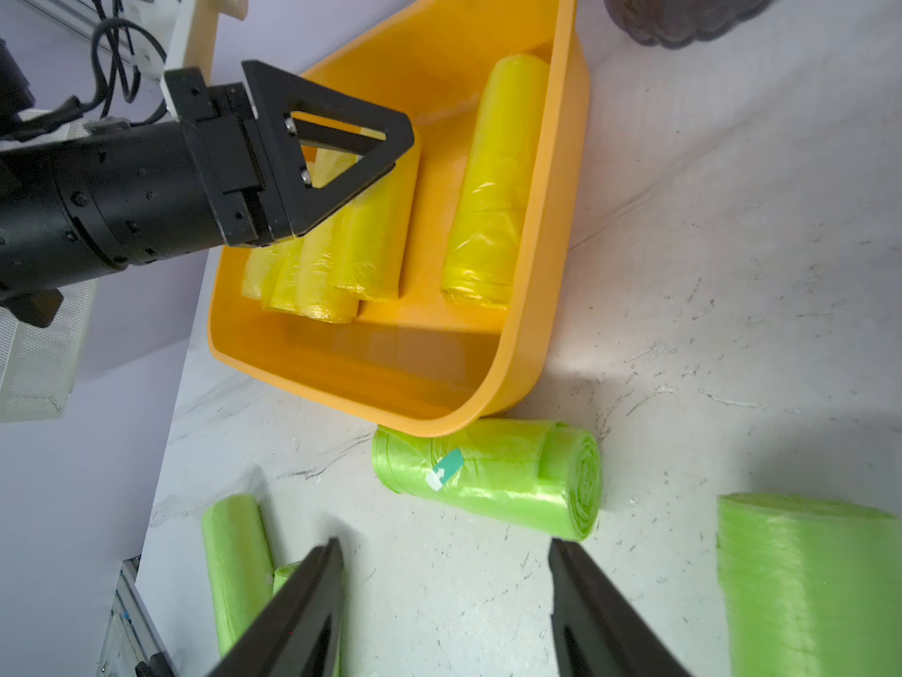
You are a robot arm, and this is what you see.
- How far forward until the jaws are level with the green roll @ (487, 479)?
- Something like 7.9cm.
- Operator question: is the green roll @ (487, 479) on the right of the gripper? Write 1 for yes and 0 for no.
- 1
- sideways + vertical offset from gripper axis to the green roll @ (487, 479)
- You'd move 2.1cm right and 5.1cm down.
